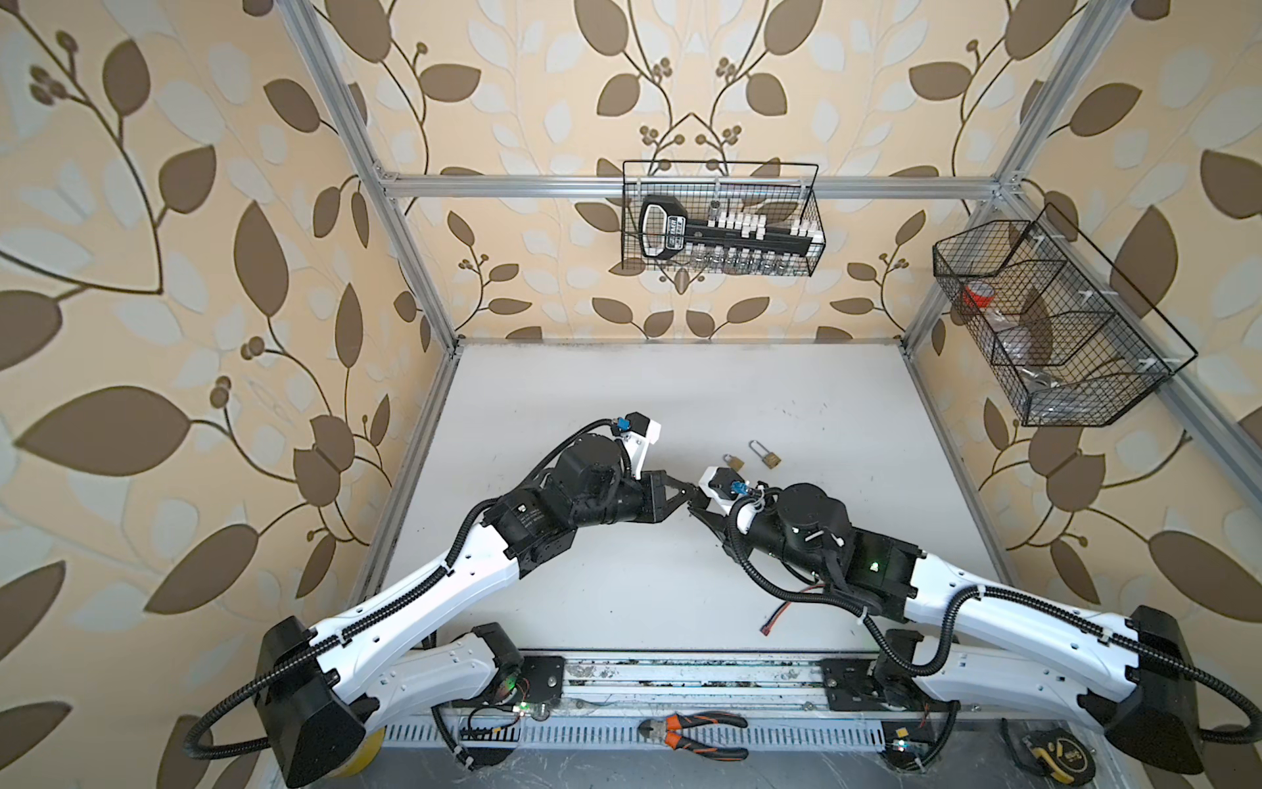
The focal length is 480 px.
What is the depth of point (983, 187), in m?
0.93
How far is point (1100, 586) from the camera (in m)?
0.75
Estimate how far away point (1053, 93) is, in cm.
79.6
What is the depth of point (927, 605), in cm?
49.4
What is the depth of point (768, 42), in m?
0.77
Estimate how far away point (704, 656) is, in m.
0.78
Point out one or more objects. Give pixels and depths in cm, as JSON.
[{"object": "brass padlock long shackle", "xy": [771, 459], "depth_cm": 100.6}, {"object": "yellow tape roll", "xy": [373, 744], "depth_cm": 70.4}, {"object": "socket set black holder", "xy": [738, 235], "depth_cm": 83.9}, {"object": "yellow black tape measure", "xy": [1064, 756], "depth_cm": 66.5}, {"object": "red black wire", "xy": [764, 630], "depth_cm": 80.5}, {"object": "aluminium base rail", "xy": [775, 700], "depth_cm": 73.9}]
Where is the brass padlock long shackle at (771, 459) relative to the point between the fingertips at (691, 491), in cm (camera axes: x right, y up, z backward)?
19.2, 0.3, -30.3
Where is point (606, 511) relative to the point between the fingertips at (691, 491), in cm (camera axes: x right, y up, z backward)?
-11.4, -0.3, 10.5
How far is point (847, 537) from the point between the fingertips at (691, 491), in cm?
22.3
